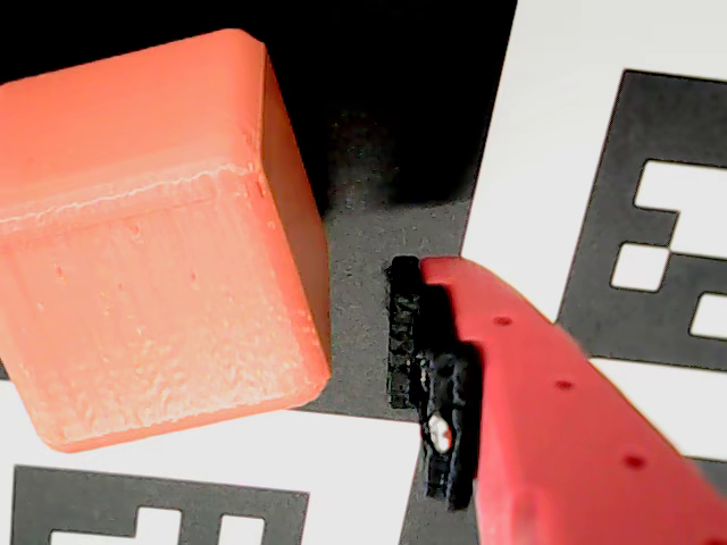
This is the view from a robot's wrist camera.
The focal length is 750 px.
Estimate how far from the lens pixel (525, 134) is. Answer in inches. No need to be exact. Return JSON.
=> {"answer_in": 4}
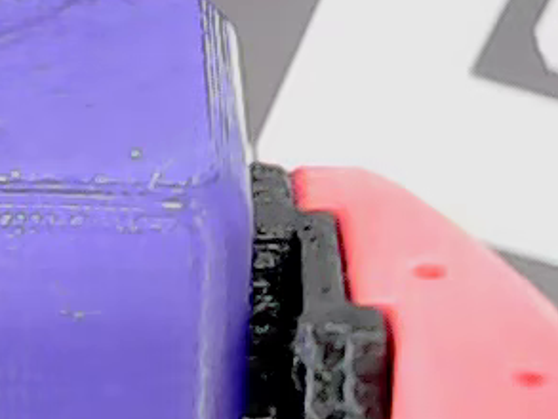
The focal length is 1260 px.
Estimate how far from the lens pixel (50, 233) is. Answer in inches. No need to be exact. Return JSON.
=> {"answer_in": 3}
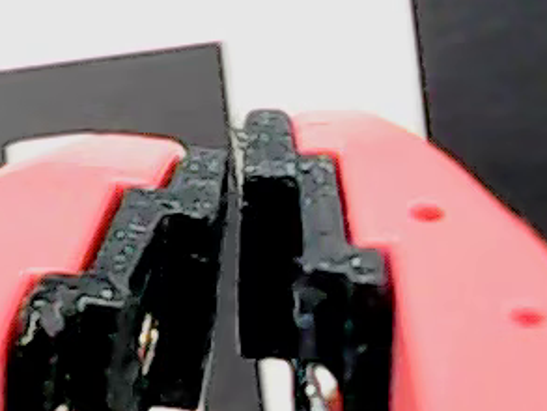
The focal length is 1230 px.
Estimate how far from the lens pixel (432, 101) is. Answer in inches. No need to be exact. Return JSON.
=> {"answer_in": 3}
